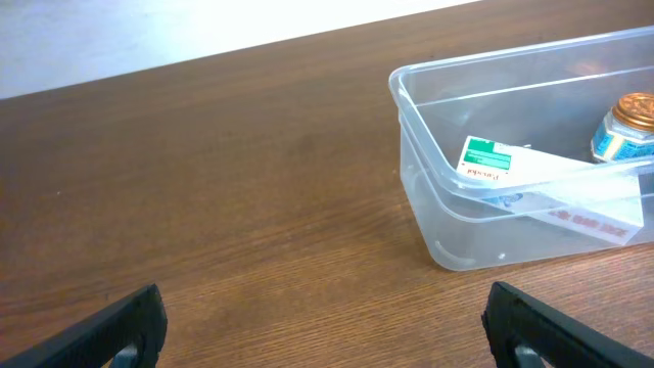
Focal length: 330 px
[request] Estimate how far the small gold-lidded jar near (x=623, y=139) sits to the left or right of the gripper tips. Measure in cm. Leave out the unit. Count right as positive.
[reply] 23.4
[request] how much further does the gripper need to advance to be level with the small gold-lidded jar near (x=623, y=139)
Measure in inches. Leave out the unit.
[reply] 7.0
